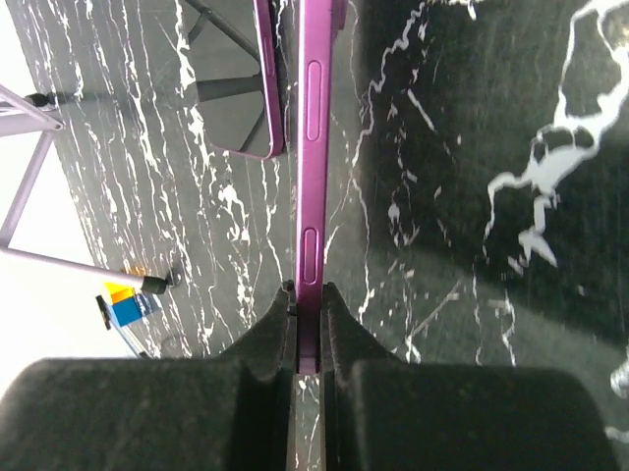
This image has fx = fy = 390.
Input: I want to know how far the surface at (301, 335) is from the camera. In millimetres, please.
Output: 92mm.
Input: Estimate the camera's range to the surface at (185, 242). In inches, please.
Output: 14.0in.
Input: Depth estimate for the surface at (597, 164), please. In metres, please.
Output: 0.108m.
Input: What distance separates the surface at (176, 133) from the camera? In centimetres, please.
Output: 29.1cm.
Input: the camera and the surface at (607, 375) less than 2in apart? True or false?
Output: False.
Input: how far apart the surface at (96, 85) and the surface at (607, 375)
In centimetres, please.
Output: 45.4cm.
